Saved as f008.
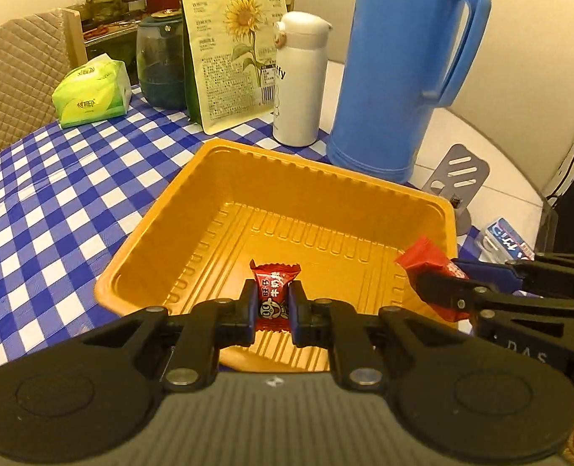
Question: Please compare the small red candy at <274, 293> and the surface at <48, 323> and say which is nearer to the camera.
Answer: small red candy at <274, 293>

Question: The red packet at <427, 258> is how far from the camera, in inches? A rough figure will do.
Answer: 7

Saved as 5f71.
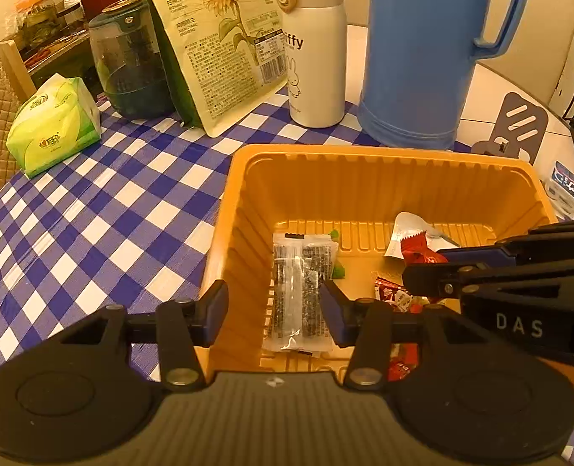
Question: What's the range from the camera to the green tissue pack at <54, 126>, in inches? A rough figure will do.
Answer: 12

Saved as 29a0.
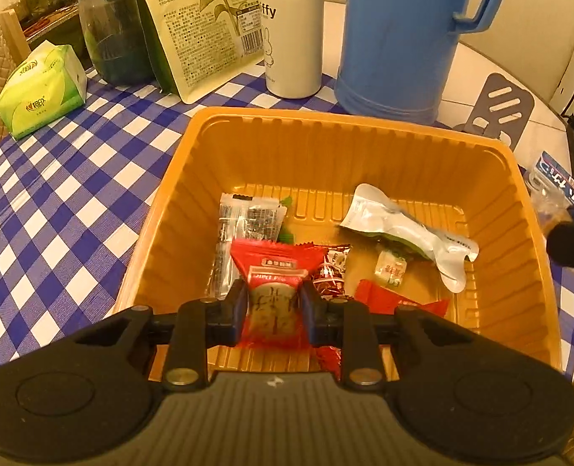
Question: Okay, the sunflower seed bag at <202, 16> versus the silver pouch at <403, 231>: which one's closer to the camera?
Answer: silver pouch

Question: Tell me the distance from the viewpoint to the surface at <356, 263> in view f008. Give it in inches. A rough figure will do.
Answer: 13

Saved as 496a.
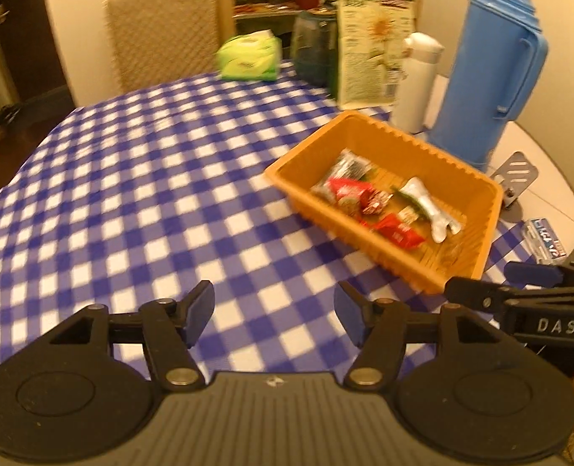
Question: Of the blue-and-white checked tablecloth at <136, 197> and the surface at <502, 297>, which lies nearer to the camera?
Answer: surface at <502, 297>

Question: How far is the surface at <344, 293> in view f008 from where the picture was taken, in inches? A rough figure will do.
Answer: 12

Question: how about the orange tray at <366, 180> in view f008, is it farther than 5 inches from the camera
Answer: yes

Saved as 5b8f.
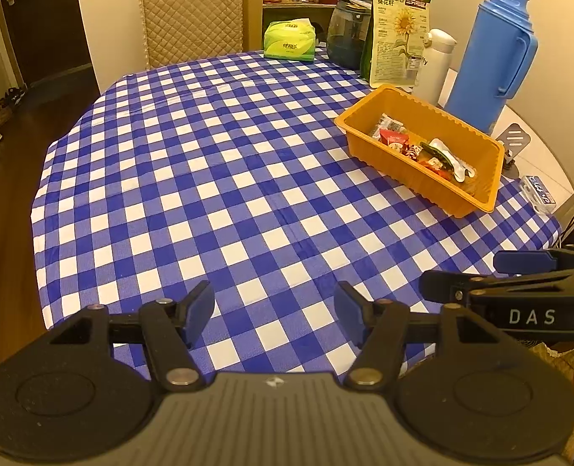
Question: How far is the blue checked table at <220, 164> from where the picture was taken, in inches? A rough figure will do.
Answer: 19

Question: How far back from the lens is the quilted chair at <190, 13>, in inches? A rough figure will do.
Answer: 39

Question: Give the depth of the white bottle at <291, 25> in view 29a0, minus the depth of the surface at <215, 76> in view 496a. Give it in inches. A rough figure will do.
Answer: -16

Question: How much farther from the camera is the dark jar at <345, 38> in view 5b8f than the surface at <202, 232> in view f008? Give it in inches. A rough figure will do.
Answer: 14

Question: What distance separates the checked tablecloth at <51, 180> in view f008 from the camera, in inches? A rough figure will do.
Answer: 14

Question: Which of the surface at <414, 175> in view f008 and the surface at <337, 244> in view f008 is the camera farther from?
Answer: surface at <414, 175> in view f008

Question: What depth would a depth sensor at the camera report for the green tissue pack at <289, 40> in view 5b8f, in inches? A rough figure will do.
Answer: 27

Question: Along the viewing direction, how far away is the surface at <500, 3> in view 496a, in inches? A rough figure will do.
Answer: 11

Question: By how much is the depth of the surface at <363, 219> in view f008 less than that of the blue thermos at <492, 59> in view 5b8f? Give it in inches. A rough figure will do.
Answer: 4

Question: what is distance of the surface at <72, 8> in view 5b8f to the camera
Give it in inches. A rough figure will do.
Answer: 69

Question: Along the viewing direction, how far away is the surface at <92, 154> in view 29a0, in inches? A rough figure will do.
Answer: 12

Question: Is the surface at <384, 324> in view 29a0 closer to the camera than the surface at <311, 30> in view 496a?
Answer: yes

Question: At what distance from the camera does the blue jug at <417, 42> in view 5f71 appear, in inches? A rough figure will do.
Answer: 9

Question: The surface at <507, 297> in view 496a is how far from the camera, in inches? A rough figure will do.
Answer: 6

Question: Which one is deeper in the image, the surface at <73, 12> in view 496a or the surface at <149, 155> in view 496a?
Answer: surface at <73, 12> in view 496a

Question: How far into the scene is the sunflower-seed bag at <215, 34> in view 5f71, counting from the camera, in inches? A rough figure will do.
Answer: 12

